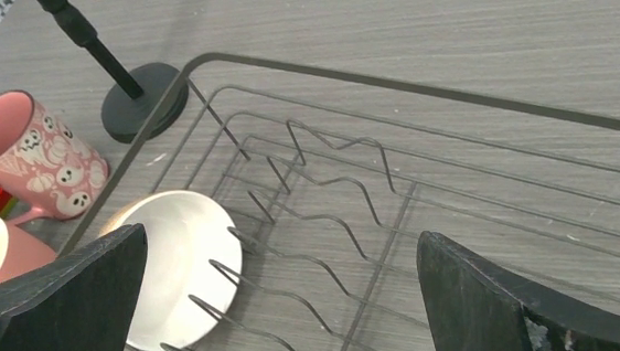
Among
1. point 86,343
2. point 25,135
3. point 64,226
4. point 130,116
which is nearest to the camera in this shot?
point 86,343

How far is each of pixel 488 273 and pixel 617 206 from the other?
31.1 cm

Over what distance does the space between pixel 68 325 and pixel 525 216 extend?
0.35 meters

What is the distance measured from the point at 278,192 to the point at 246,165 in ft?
0.18

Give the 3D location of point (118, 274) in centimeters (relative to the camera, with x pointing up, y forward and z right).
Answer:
(-2.7, 12.6, -5.2)

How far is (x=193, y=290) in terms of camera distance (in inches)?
14.92

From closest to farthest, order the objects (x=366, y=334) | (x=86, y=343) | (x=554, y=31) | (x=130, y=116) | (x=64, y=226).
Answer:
(x=86, y=343) < (x=366, y=334) < (x=554, y=31) < (x=64, y=226) < (x=130, y=116)

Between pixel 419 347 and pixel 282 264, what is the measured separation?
129 millimetres

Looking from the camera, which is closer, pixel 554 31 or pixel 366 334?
pixel 366 334

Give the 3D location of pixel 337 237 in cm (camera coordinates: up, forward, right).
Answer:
(-5.3, 40.6, 2.2)

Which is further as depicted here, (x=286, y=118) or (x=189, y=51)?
(x=189, y=51)

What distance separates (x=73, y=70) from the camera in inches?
25.17

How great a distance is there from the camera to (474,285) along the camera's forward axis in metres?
0.10

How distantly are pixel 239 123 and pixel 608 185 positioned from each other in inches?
13.14

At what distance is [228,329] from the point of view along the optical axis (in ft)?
1.28

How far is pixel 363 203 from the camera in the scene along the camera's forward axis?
41.5 cm

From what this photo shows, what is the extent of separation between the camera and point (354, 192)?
0.42 metres

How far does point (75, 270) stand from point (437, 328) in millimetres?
94

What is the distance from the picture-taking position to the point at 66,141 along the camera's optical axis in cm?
45.7

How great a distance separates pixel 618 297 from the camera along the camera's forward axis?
327mm

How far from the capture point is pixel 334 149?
451 millimetres

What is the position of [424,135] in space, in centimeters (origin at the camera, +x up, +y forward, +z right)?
(3.6, 43.3, 10.1)

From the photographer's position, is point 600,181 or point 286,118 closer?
point 600,181
